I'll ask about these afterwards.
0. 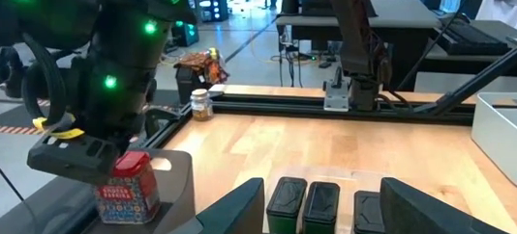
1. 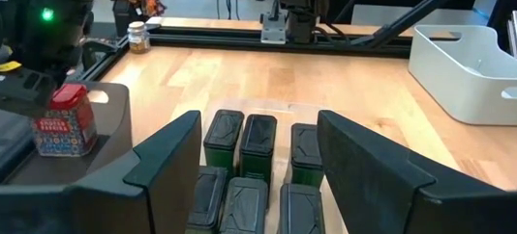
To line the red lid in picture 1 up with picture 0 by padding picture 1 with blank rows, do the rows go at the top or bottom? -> Top
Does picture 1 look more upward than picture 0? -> No
